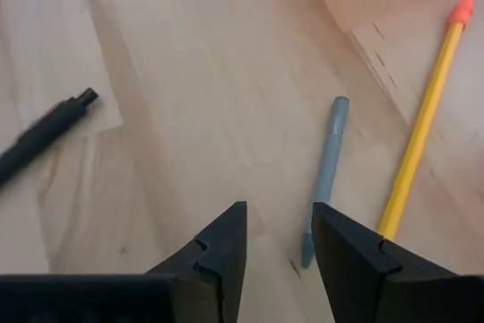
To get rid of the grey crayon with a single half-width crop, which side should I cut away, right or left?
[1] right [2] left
[1]
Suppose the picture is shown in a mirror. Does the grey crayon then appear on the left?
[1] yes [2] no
[1]
